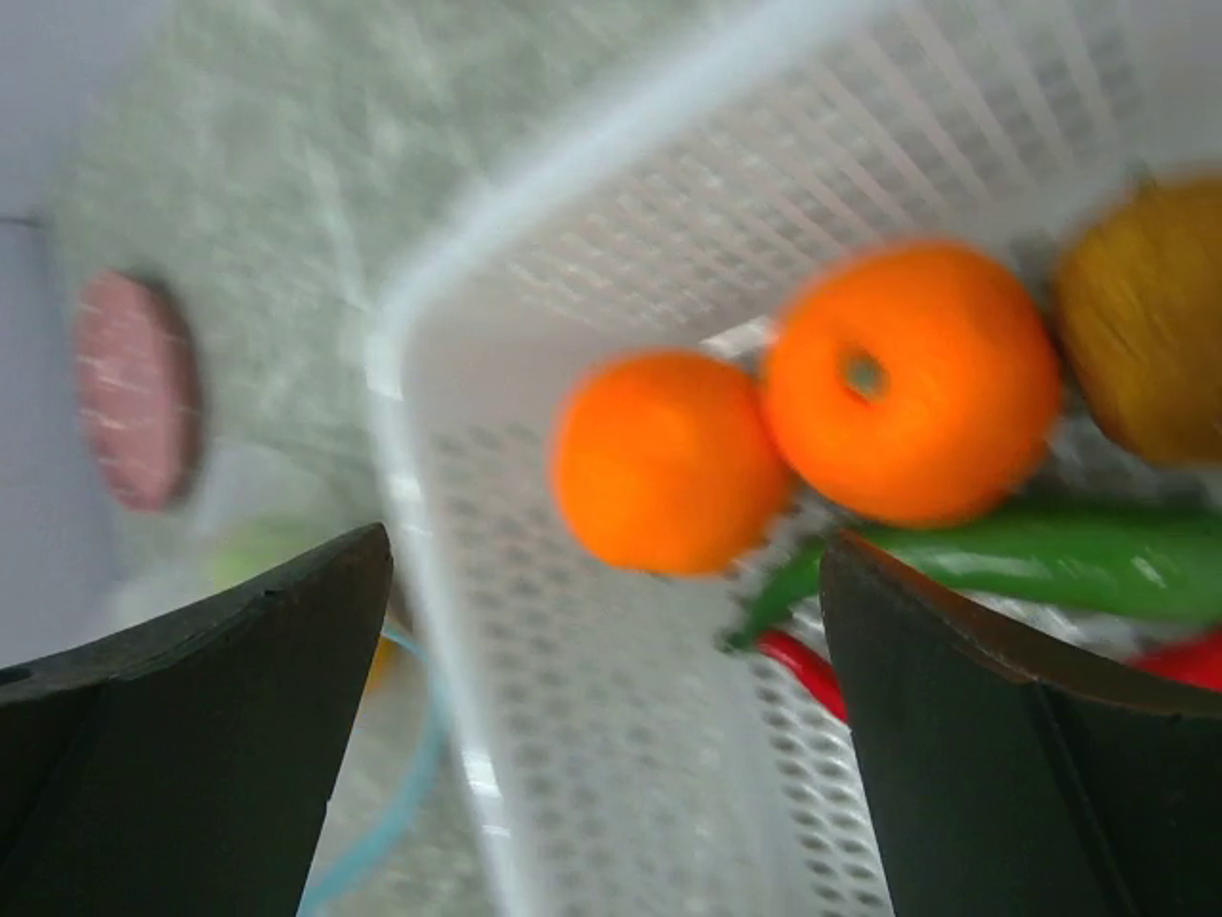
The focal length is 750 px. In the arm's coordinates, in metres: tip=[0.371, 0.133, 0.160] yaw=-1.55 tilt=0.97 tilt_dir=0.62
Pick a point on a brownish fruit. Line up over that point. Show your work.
Brownish fruit: pixel (1138, 281)
Where the gripper would land: (872, 470)
Error right in the picture ~ 0.077 m
Error up in the picture ~ 0.053 m
Picture right, in the arm's axes = (cos(yaw), sin(yaw)) = (cos(-1.55), sin(-1.55)) = (0.021, -1.000)
Picture up, in the arm's axes = (-sin(yaw), cos(yaw)) = (1.000, 0.021)
Move = error right * picture right + error up * picture up = 0.077 * (0.021, -1.000) + 0.053 * (1.000, 0.021) = (0.055, -0.076) m
New position = tip + move = (0.371, 0.133) + (0.055, -0.076) = (0.426, 0.057) m
Distance to move = sqrt(0.055**2 + (-0.076)**2) = 0.094 m
Lined up to begin with (within 0.02 m)? 0.094 >= 0.02, so no
